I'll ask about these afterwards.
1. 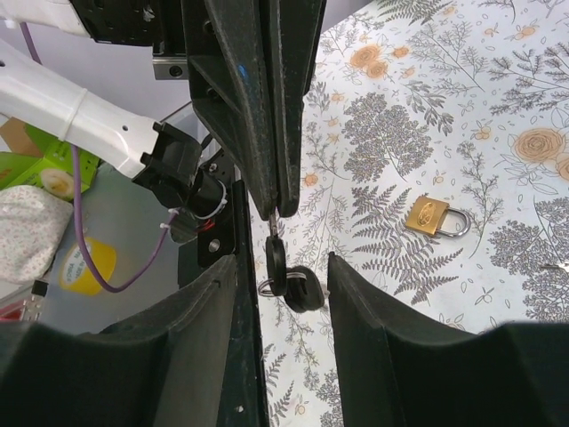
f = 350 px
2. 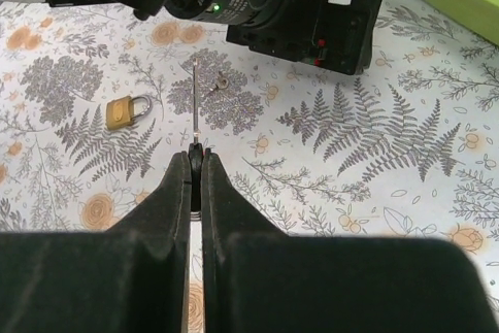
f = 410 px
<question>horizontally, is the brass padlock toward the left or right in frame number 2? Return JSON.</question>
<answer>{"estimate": "left"}</answer>
